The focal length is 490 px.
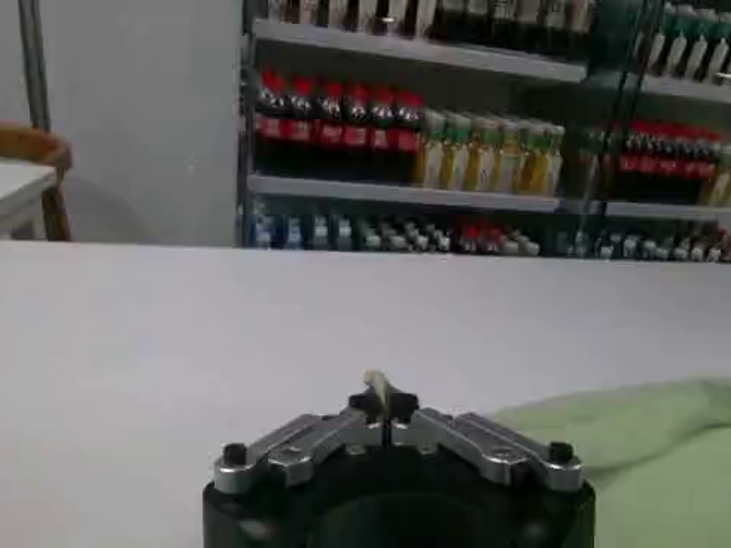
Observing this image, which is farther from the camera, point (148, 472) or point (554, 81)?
point (554, 81)

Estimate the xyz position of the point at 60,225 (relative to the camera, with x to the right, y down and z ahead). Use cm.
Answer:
(-78.2, -12.3, 123.2)

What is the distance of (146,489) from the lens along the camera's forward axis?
8.88 inches

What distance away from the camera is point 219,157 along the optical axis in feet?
5.661

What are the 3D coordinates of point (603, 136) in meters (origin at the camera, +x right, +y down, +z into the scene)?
(0.627, -0.362, 1.310)

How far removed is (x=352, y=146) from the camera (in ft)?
4.190

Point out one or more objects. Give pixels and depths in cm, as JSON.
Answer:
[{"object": "shirt", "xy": [679, 431], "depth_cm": 31.3}]

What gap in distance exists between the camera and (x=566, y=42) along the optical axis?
1353mm

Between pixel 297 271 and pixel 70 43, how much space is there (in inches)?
59.58

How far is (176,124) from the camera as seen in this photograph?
1660mm

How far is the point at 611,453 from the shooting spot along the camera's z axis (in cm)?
28.6

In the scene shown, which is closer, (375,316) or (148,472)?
(148,472)

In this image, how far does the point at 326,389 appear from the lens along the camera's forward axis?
319mm

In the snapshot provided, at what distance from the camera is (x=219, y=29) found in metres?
1.575

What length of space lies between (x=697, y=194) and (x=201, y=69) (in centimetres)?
166.5

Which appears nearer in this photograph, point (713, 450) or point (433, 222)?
point (713, 450)

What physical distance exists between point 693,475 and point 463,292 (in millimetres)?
258

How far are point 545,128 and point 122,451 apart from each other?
140.6cm
